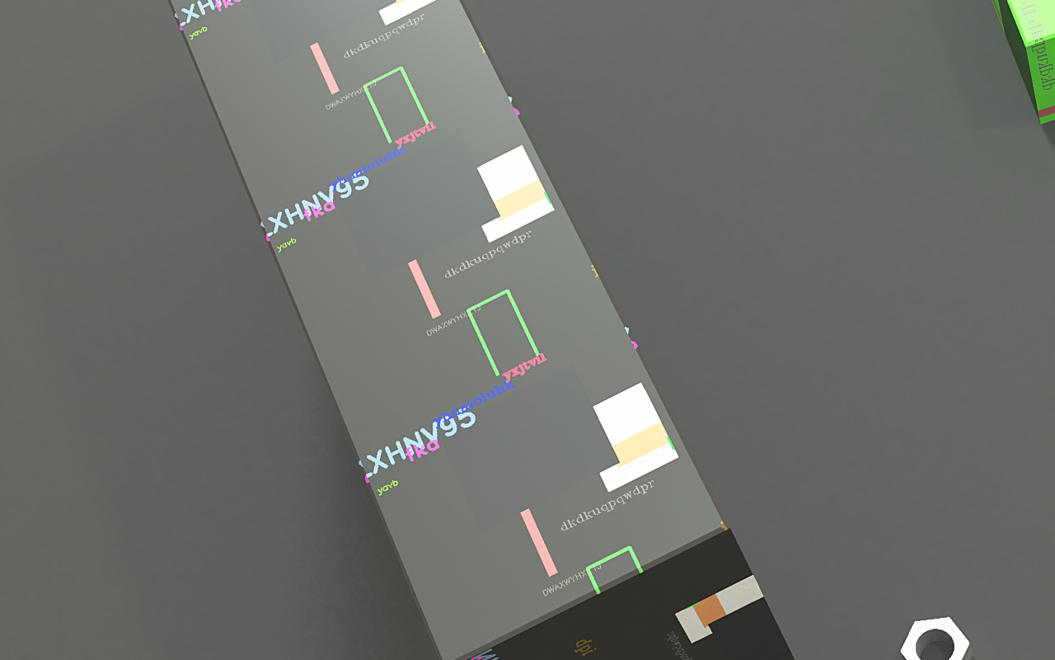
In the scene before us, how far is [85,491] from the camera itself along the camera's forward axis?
79.4cm

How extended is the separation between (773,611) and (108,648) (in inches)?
7.97

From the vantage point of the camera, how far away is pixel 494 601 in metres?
0.516

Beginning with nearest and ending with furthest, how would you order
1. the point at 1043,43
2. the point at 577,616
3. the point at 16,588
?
the point at 577,616 → the point at 1043,43 → the point at 16,588

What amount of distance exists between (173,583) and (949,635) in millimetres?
236

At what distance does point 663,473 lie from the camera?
0.520m

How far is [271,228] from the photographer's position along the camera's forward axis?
0.579 m

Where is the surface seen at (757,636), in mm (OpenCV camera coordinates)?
(50, 66, 553)

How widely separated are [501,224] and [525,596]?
90mm

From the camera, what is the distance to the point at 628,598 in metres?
0.518

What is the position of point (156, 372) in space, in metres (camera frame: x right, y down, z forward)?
(-0.118, 0.013, 0.809)

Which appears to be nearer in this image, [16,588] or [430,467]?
[430,467]

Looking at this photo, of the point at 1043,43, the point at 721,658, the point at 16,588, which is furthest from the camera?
the point at 16,588

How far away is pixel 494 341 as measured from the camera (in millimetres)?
547

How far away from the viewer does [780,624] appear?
707mm

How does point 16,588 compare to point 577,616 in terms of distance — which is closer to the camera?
point 577,616

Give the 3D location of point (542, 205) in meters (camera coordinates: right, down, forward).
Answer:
(0.003, -0.027, 0.561)

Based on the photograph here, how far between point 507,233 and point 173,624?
0.823ft

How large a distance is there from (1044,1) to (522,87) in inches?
6.96

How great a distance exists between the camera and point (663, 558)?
0.511 metres

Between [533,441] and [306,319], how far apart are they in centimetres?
6.5

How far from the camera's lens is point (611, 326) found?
0.541 metres

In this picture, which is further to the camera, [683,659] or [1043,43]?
[1043,43]
